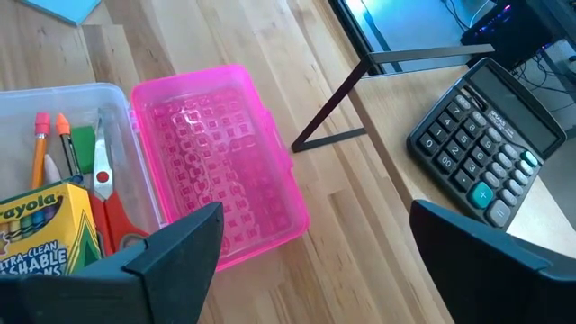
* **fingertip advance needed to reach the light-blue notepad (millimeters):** 287
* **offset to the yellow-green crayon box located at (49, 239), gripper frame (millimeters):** left by 192 / down by 73 / forward by 85
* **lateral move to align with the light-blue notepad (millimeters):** left by 277
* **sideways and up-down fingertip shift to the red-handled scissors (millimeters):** left by 173 / down by 102
